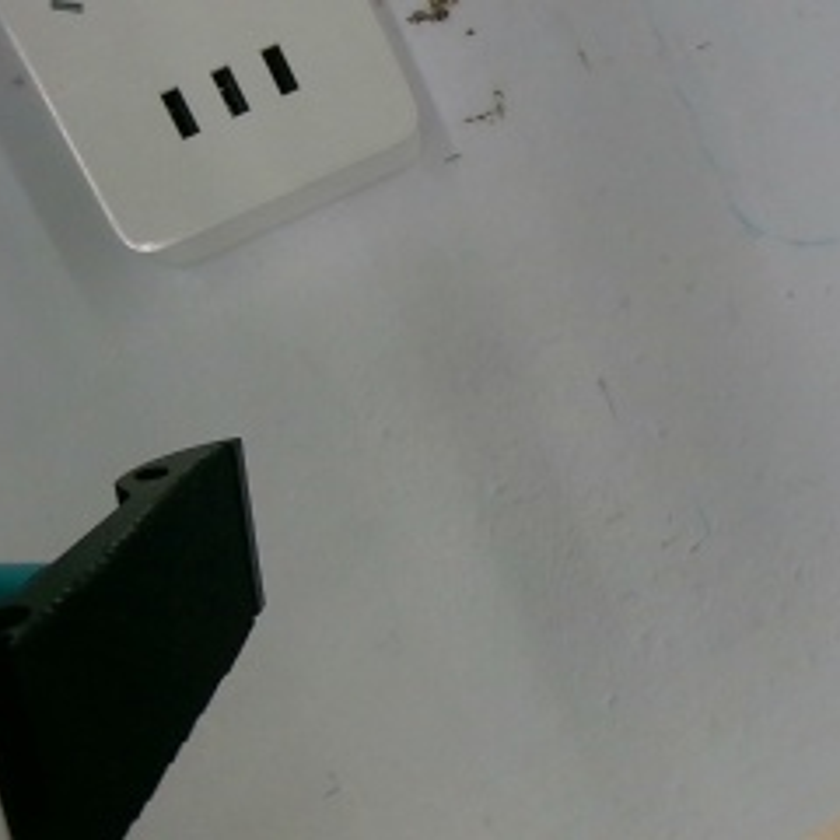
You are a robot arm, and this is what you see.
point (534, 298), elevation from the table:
0.000 meters.
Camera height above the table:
0.243 meters.
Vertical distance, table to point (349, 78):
0.029 meters.
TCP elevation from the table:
0.134 meters.
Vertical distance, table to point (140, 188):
0.029 meters.
